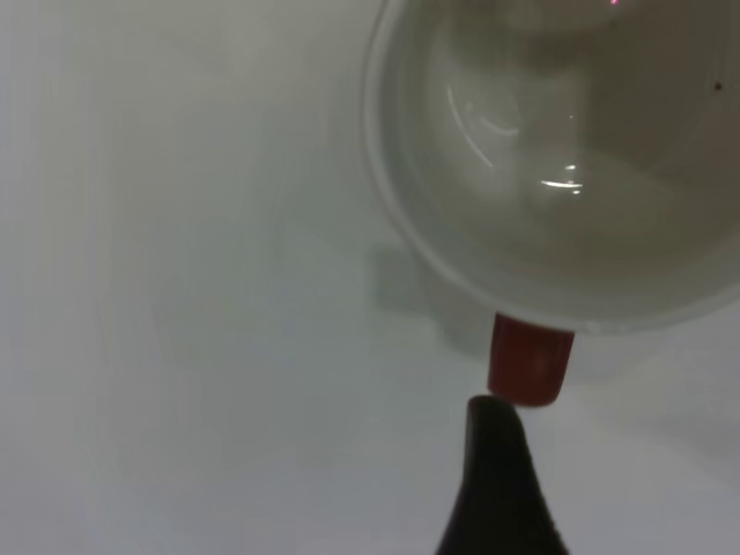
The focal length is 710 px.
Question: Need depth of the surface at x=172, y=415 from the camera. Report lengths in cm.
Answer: 30.4 cm

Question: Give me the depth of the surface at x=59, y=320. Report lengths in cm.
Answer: 29.9 cm

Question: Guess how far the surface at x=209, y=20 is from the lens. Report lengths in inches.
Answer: 9.2 in

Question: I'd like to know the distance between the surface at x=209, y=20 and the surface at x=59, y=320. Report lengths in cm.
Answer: 14.3 cm

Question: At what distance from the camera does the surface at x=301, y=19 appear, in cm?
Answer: 22.8 cm

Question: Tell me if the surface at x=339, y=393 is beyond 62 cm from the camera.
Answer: no

